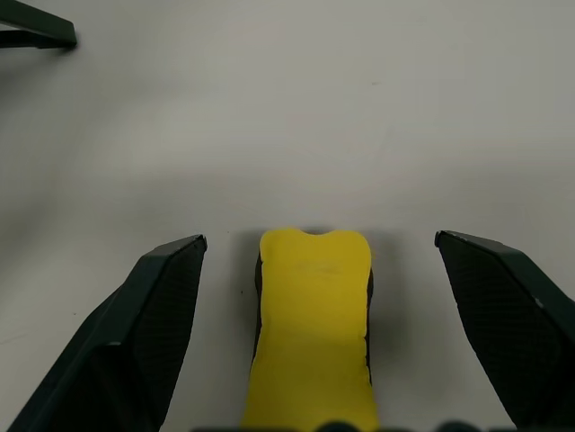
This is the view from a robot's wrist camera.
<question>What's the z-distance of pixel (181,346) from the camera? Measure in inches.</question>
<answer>3.1 inches</answer>
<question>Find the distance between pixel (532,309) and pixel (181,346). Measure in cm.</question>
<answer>7.1 centimetres</answer>
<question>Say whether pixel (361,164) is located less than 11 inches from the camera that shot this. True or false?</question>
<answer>true</answer>
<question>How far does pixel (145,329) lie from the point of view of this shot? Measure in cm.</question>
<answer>6.4 centimetres</answer>
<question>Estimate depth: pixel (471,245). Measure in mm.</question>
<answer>85 millimetres</answer>
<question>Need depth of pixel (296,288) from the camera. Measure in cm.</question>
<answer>10.6 centimetres</answer>
